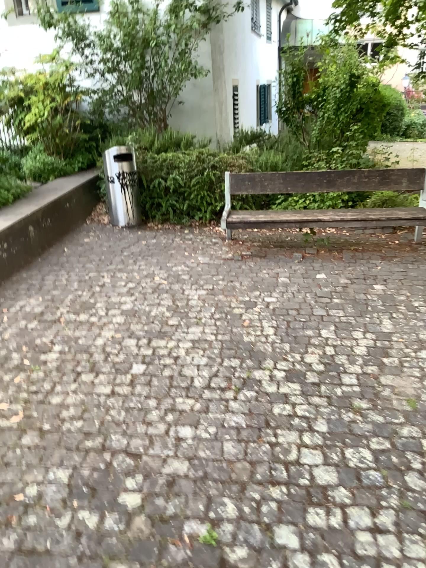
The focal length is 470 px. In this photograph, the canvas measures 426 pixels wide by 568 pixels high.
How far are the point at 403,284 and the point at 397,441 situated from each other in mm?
1942

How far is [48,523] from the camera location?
5.68 feet

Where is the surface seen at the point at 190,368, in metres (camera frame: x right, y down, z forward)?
(-0.13, 0.49, 2.71)

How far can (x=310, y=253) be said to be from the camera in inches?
181

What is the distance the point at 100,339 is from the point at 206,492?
1466 millimetres

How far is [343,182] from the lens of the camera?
187 inches

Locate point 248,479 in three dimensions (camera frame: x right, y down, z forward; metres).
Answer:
(0.14, 0.80, 1.91)

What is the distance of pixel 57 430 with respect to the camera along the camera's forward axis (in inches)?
87.4

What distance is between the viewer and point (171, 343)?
2.98 m

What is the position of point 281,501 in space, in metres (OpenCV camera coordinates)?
(0.26, 0.83, 1.79)

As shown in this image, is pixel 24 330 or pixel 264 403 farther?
pixel 24 330

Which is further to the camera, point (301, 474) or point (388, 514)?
point (301, 474)

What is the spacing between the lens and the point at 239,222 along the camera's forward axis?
4543 mm

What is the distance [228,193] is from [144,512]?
3.51 metres

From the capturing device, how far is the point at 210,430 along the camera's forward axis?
7.21ft

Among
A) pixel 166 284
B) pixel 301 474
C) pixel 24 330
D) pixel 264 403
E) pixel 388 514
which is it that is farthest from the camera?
pixel 166 284

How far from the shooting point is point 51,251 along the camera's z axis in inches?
188

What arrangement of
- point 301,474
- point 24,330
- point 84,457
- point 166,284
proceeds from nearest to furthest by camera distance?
point 301,474 → point 84,457 → point 24,330 → point 166,284

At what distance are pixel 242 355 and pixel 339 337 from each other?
0.66 metres

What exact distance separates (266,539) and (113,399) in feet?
3.61

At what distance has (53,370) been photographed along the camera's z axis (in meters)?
2.72

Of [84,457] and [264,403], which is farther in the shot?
[264,403]

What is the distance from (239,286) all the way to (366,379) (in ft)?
4.96
